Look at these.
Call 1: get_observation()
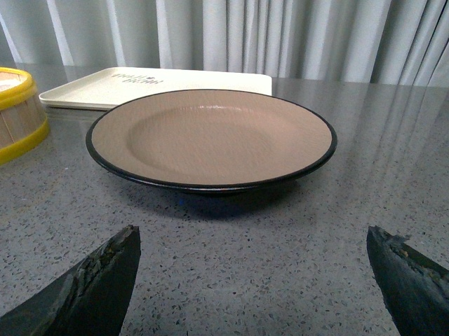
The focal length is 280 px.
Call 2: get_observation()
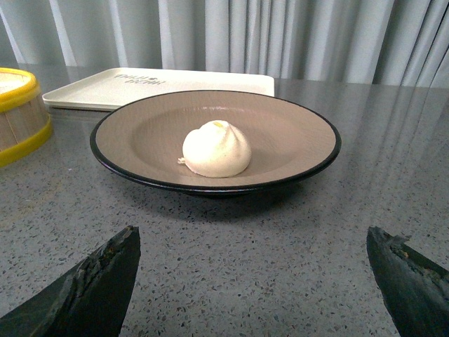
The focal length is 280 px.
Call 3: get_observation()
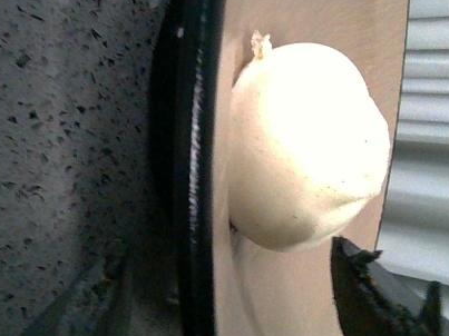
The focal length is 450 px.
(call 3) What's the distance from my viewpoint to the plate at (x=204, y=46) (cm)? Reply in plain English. I'd say 5.2 centimeters.
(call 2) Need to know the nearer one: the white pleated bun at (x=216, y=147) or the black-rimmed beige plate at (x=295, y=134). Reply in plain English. The white pleated bun.
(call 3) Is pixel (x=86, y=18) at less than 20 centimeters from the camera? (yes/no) Yes.
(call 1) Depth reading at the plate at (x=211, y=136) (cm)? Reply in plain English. The plate at (x=211, y=136) sits about 30.5 centimeters away.
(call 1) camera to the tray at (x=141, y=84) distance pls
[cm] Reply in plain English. The tray at (x=141, y=84) sits about 60.0 centimeters away.
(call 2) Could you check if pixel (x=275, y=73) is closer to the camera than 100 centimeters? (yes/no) Yes.
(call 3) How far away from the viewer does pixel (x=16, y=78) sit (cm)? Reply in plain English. It's roughly 8.4 centimeters from the lens.
